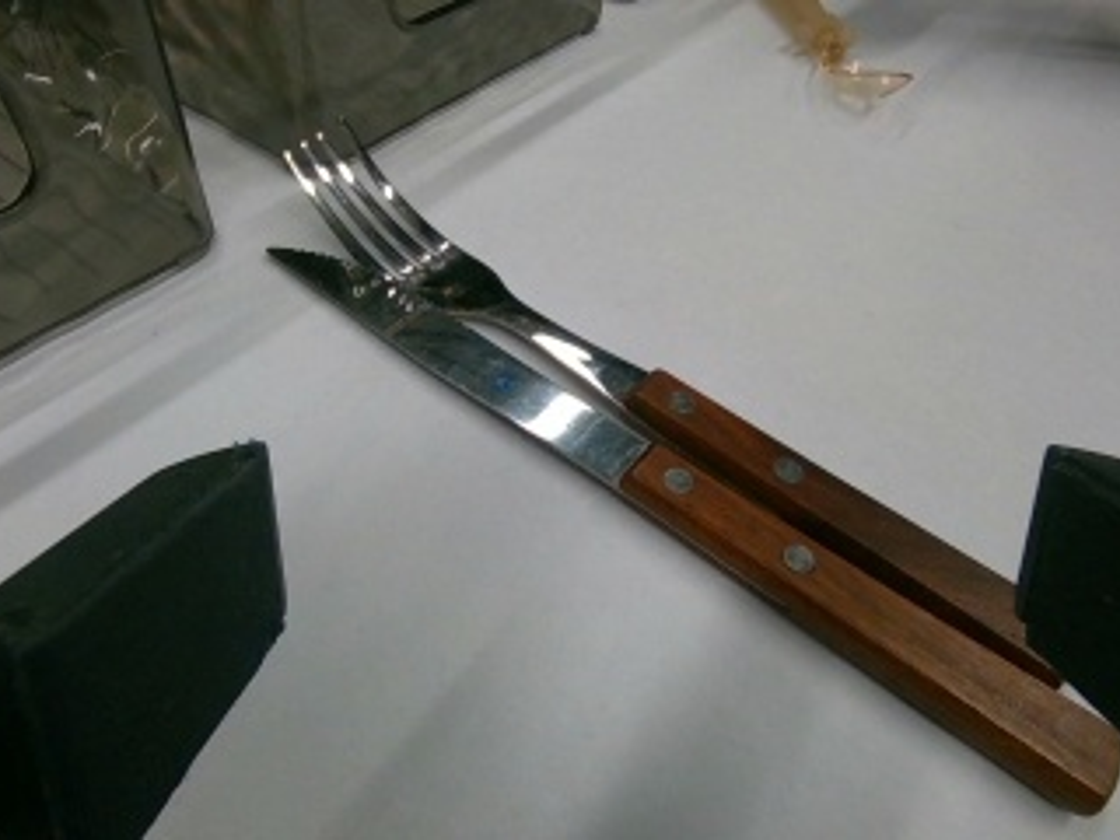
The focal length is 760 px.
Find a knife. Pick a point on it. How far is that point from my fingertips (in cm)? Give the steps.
Where the fingertips would meet: pixel (645, 469), depth ≈ 11.4 cm
Knife: pixel (1037, 733), depth ≈ 12.9 cm
Ahead = object depth - fingertip depth = 12.9 - 11.4 = 1.5 cm
Right of the fingertips ≈ 6.9 cm
Down from the fingertips ≈ 4.6 cm
Total distance = √(ahead² + right² + down²) = √(1.5² + 6.9² + 4.6²) = 8.4 cm
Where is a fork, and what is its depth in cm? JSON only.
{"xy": [386, 236], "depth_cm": 19.7}
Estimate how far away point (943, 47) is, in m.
0.329
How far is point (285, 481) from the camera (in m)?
0.151
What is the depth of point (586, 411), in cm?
16.7
